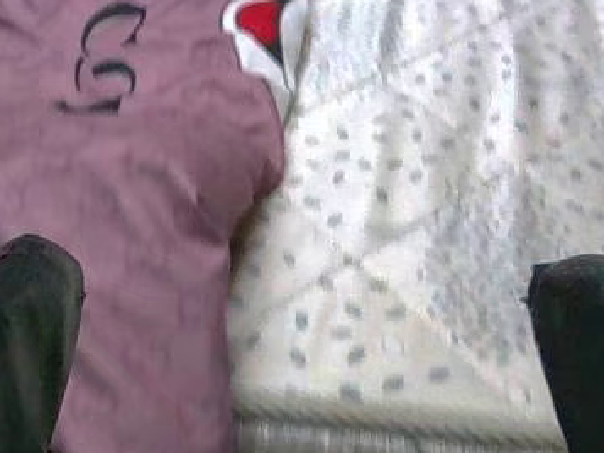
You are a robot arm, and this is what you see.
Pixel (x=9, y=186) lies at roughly 25.0 cm from the camera.
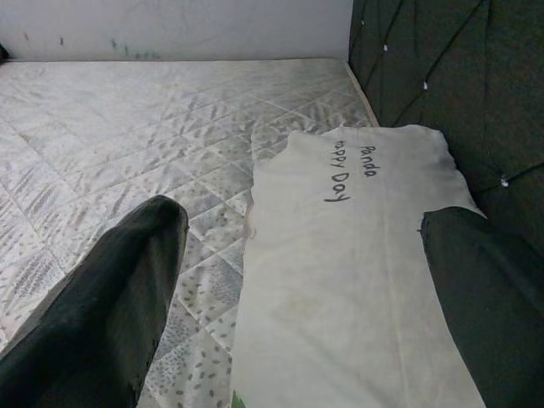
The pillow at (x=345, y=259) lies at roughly 36.7 cm from the camera.
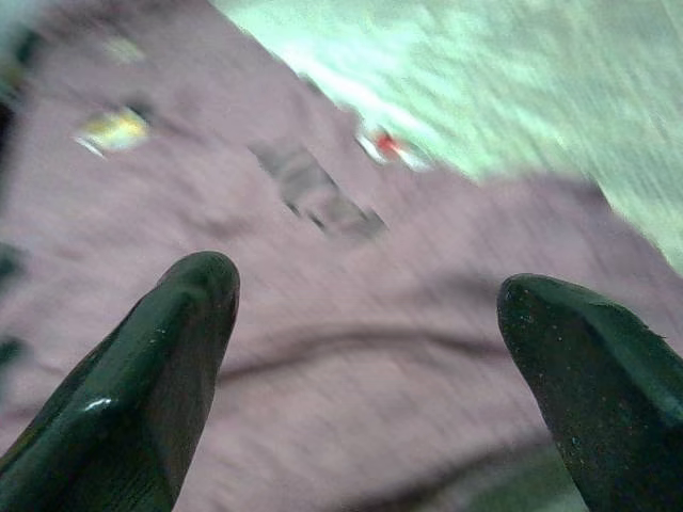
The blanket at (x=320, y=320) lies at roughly 25.2 cm from the camera.
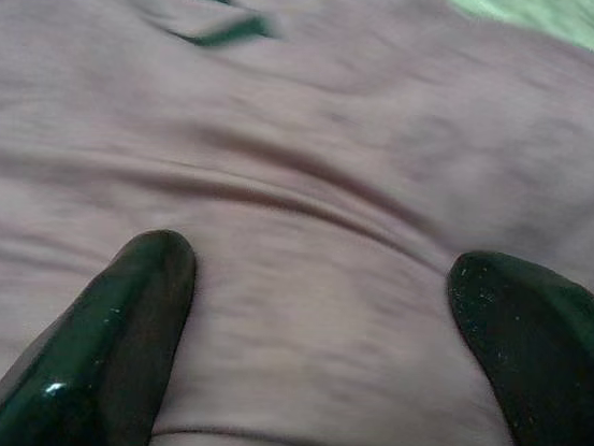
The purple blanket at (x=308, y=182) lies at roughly 11.2 cm from the camera.
